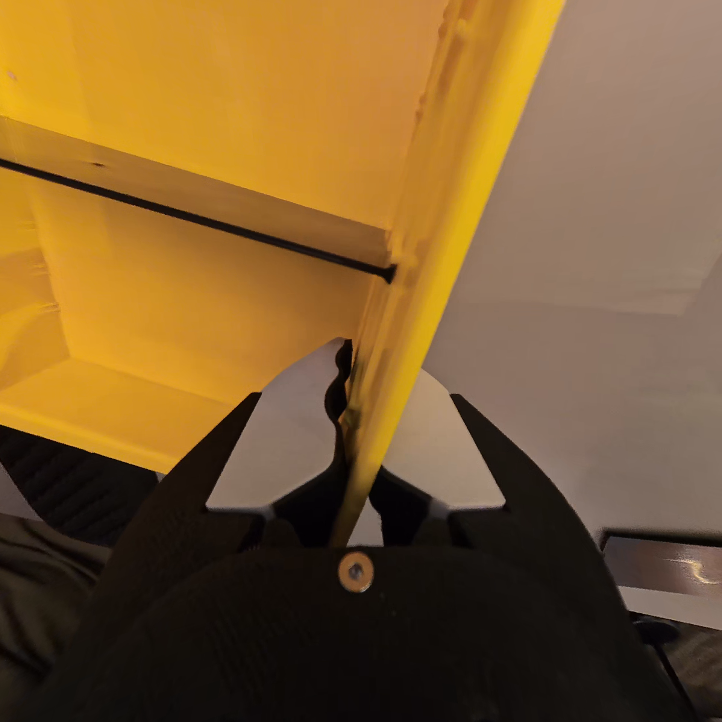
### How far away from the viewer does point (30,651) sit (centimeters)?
34.0

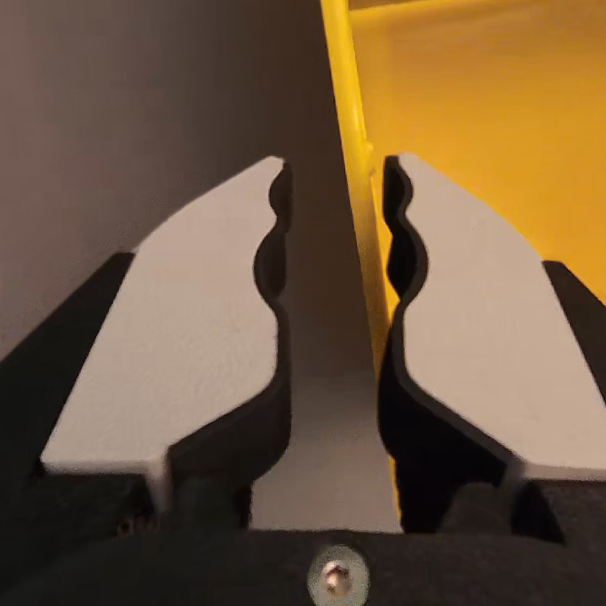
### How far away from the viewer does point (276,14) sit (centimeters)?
19.2

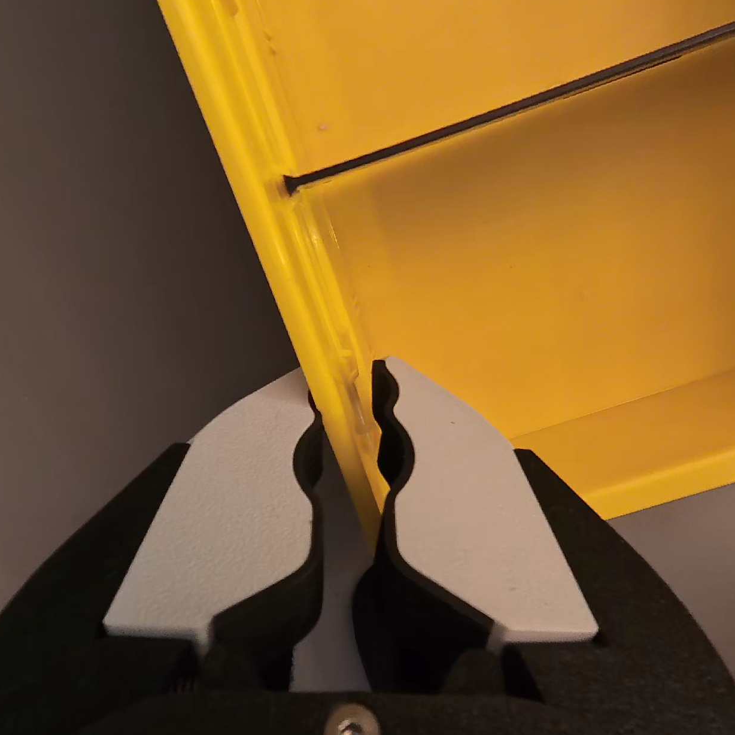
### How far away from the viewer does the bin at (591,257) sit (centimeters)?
20.2

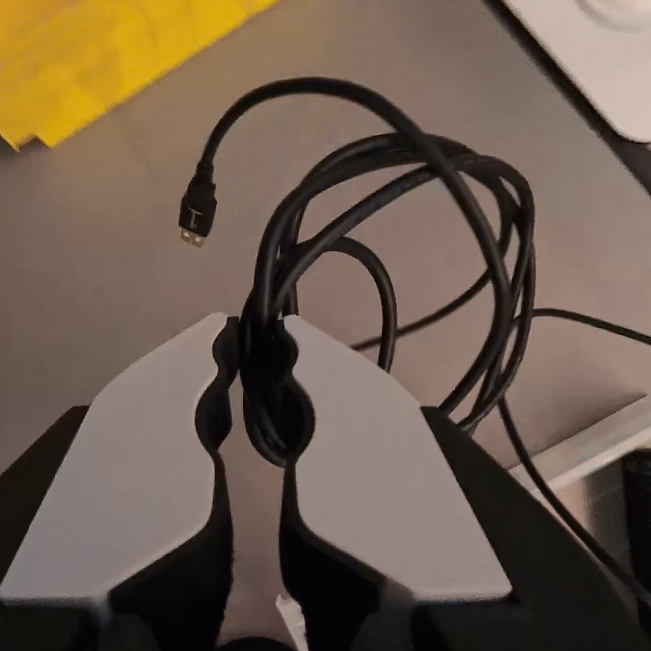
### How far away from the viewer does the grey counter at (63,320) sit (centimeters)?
35.5

